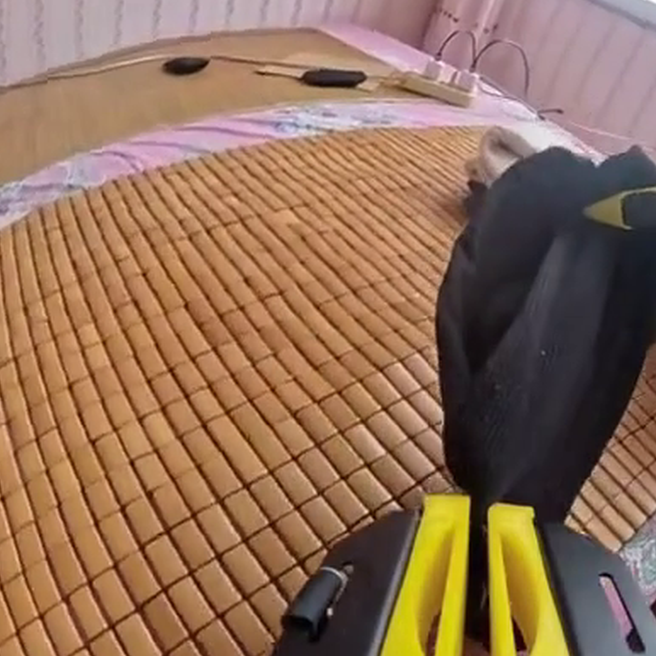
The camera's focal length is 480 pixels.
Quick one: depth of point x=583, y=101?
Around 1.547 m
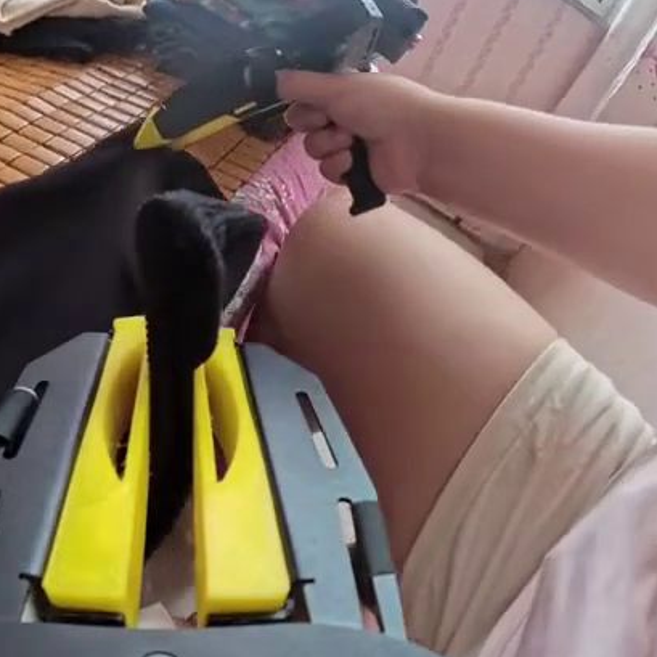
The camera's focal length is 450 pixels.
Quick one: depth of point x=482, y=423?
Around 0.256 m
